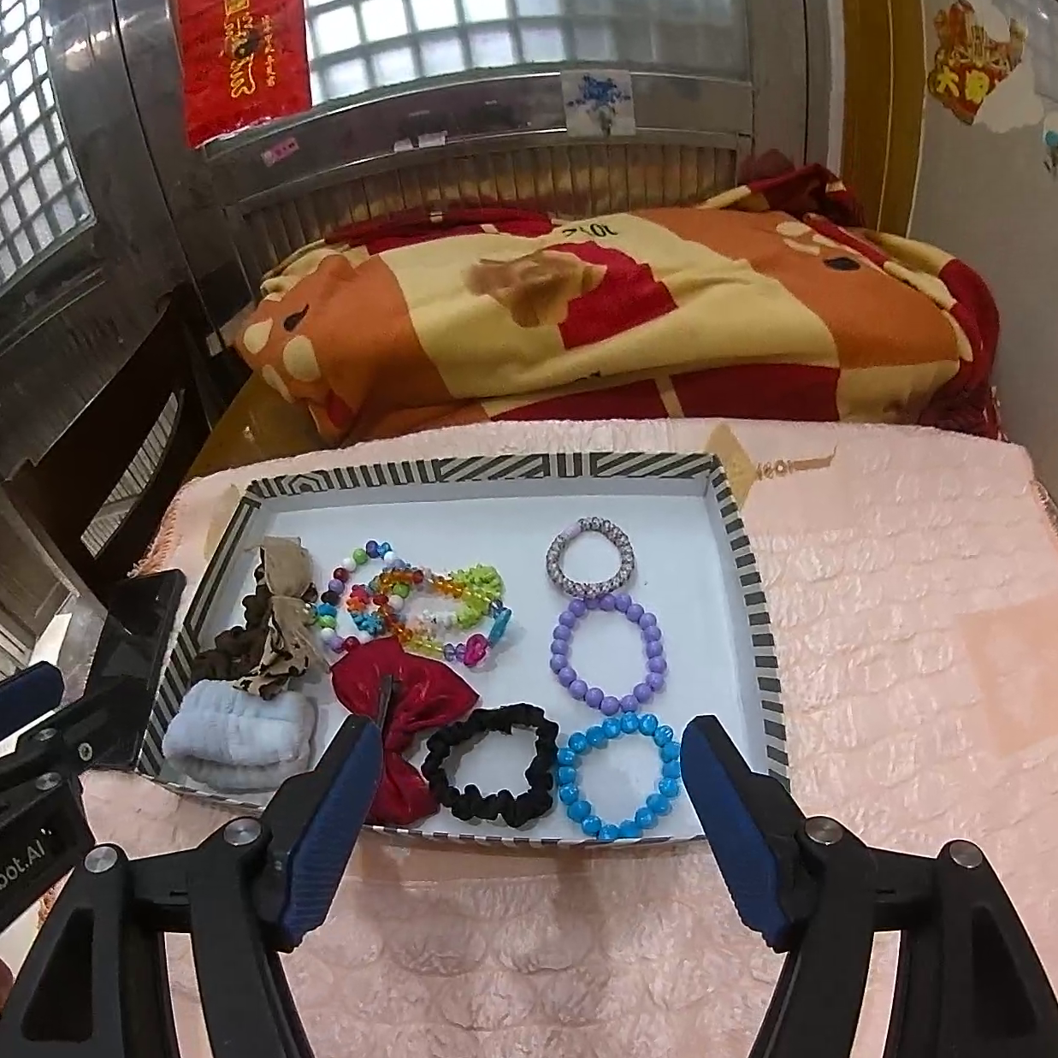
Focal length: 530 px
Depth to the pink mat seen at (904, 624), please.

Close to 262 mm.

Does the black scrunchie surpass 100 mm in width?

No

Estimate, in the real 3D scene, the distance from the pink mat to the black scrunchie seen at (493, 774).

The distance is about 257 mm.

